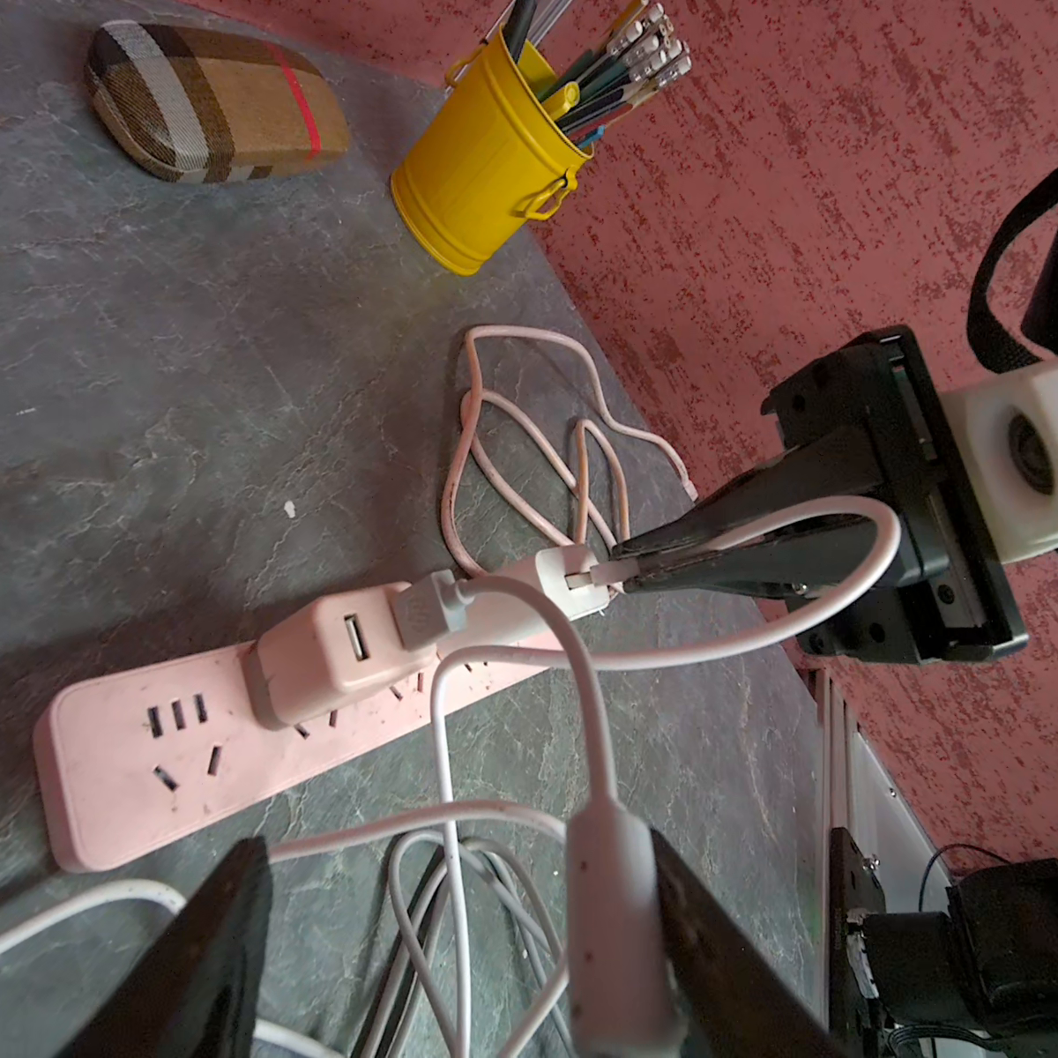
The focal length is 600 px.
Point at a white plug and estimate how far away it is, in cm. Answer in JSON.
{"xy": [332, 655], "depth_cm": 15.6}
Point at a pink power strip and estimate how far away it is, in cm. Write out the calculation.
Pixel: (156, 755)
Edges: (196, 655), (261, 800)
Size in pixels = sqrt((261 - 196)^2 + (800 - 655)^2) = 159 px
Real size: about 4.4 cm
Depth = focal length * real size / size in pixels = 600 * 4.4 / 159 = 16.6 cm
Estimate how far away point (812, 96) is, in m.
0.528
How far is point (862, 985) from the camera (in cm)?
41.2
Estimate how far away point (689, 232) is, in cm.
60.9
